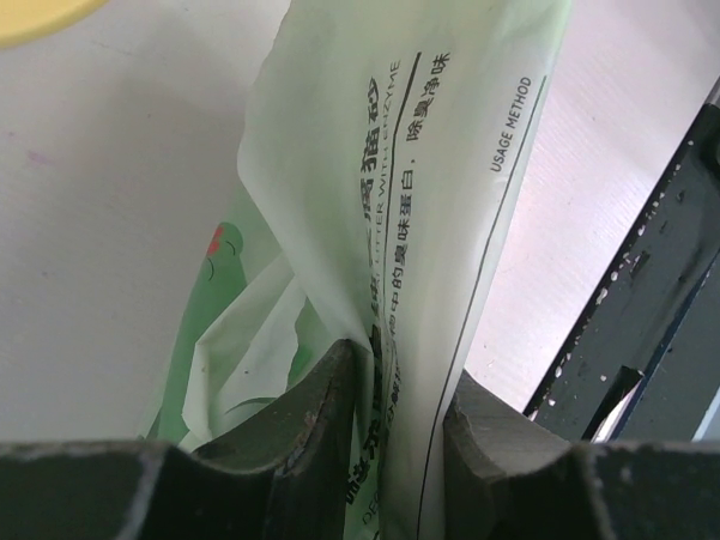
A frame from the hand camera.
Looking down the gripper's axis, the fingertips are behind the bag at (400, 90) by 26 mm.
The lateral shift required before the jaws line up with the bag is 3 mm to the right.
